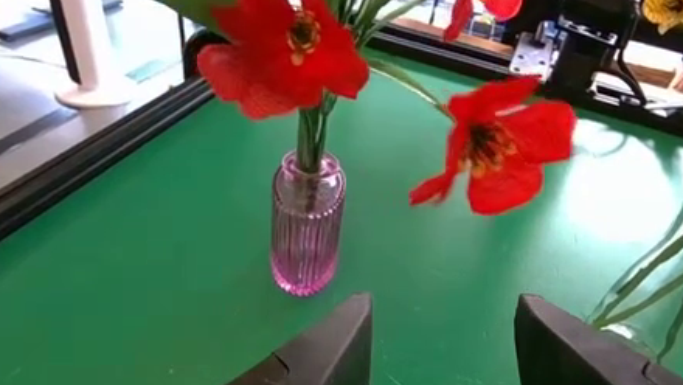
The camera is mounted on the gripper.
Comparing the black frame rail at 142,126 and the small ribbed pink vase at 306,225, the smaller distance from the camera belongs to the small ribbed pink vase.
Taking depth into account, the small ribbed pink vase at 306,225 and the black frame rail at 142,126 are 22.6 cm apart.
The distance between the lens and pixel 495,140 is 14.9 cm.
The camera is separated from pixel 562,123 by 14.3 cm.
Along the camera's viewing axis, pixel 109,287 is 31.9 cm out.
